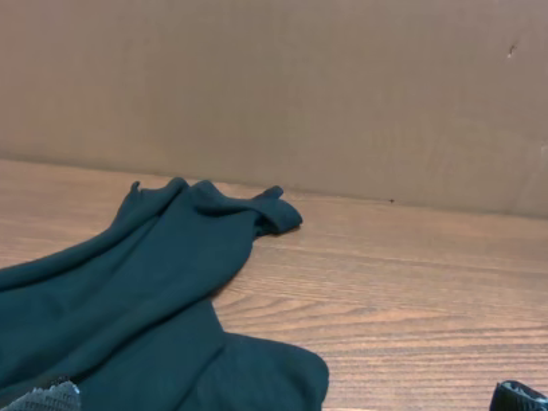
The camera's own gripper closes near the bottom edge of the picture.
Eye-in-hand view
<question>how far ahead along the gripper direction is the black garment at (200, 396)
a. 2.8 inches b. 1.4 inches c. 0.7 inches d. 5.6 inches</question>
<answer>d. 5.6 inches</answer>
<question>Tell me the sideways distance I'd have to cover to line up with the black garment at (200, 396).
a. 2.2 inches to the left b. 2.2 inches to the right</question>
<answer>a. 2.2 inches to the left</answer>
